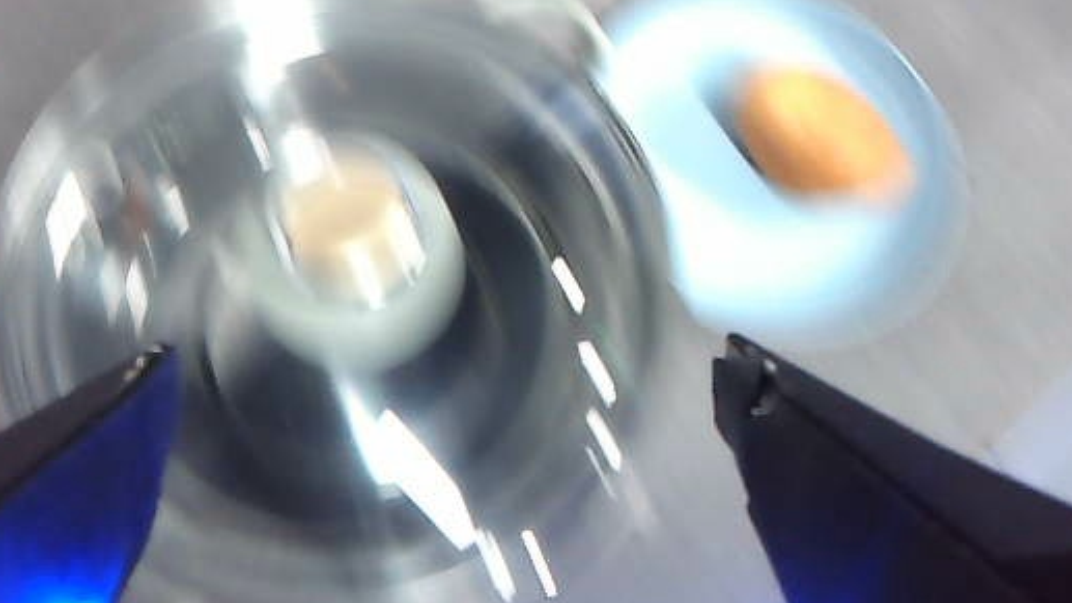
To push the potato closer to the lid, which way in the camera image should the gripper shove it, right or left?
left

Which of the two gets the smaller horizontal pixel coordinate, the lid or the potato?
the lid

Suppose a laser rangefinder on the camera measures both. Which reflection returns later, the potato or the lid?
the potato

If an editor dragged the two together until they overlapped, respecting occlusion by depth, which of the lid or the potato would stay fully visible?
the lid

